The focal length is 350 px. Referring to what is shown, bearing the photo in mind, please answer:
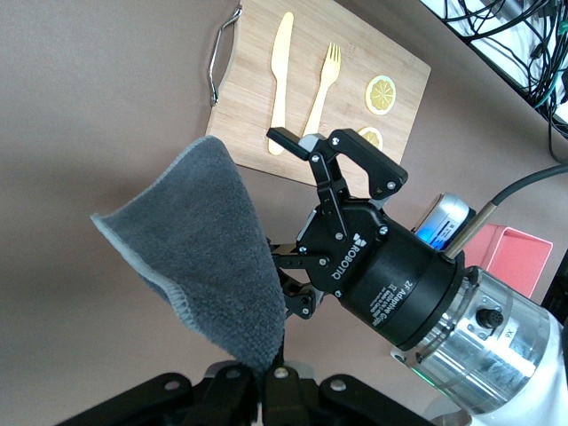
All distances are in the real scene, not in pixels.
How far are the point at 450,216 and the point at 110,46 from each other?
0.364 m

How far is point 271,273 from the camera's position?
0.147m

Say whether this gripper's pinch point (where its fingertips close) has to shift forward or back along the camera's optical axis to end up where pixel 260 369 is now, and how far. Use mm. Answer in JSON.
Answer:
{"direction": "back", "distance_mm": 41}

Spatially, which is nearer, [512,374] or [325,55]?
[512,374]

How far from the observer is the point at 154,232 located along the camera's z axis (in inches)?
6.50

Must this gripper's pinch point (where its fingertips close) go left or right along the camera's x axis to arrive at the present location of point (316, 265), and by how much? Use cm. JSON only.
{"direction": "right", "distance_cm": 3.4}

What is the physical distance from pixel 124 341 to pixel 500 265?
0.836 metres

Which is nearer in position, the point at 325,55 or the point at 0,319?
the point at 0,319

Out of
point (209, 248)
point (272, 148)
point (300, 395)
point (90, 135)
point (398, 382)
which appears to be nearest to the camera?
point (300, 395)

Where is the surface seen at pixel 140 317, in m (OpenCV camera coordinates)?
(-0.191, 0.131, 0.447)

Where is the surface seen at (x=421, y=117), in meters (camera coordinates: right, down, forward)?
(0.232, -0.171, 0.591)

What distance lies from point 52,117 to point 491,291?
0.421 meters

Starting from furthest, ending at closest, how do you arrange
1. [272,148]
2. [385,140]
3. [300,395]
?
1. [385,140]
2. [272,148]
3. [300,395]

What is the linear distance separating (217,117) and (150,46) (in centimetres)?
10.1

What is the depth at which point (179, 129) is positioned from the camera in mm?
406

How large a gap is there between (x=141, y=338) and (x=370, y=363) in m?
0.476

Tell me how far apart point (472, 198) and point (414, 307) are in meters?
0.588

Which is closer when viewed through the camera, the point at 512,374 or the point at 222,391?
the point at 222,391

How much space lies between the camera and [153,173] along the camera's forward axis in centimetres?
40.5

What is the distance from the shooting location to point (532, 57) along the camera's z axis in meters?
0.706

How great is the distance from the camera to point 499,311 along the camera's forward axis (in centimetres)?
23.0

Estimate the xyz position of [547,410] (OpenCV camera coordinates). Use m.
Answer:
(0.166, 0.124, 0.219)

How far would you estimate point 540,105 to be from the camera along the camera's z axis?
2.508 ft

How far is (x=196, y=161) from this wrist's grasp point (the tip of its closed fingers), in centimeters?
10.5

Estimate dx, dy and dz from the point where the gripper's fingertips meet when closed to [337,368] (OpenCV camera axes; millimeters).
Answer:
(110, 235, 507)

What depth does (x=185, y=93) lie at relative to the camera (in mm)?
398

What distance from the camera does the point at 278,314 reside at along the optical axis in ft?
0.447
